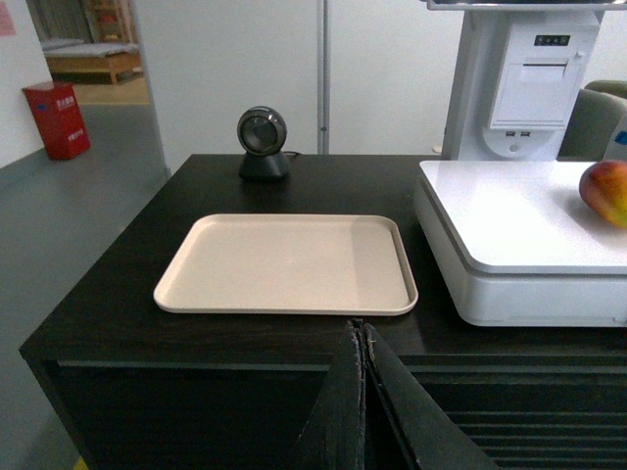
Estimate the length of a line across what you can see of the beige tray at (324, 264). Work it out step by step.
Real span ≈ 30.3 cm
Endpoints: (171, 262), (409, 266)
Span in the image = √((409 − 171)² + (266 − 262)²) = 238 px
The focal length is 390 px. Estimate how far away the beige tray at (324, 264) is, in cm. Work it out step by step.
Depth = focal length × real span / span in the image = 390 × 30.3 / 238 = 49.7 cm
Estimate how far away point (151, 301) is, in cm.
45.6
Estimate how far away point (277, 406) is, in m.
0.423
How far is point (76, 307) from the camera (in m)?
0.445
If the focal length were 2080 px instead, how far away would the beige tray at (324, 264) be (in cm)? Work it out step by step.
Depth = focal length × real span / span in the image = 2080 × 30.3 / 238 = 264.8 cm
